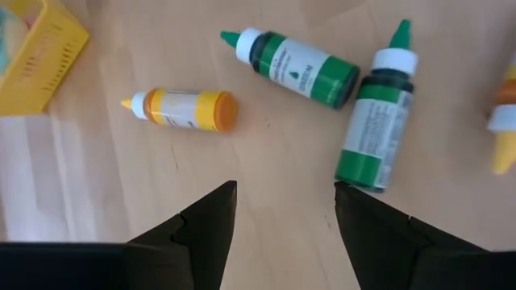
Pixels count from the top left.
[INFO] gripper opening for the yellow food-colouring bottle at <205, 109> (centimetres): 2.9
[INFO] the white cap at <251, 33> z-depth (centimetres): 20.6
